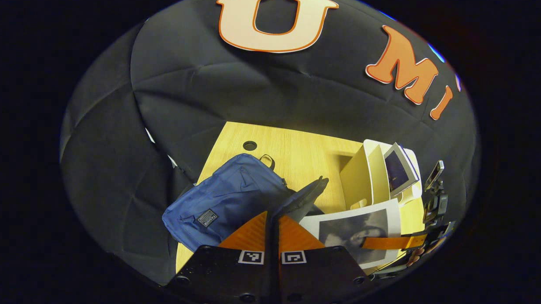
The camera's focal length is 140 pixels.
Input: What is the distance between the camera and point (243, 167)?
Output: It's 367 millimetres away.
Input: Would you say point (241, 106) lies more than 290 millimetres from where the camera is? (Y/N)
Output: Y.
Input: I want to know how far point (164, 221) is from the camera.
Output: Somewhere near 210 millimetres.
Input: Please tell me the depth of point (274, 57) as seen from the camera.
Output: Its depth is about 321 millimetres.
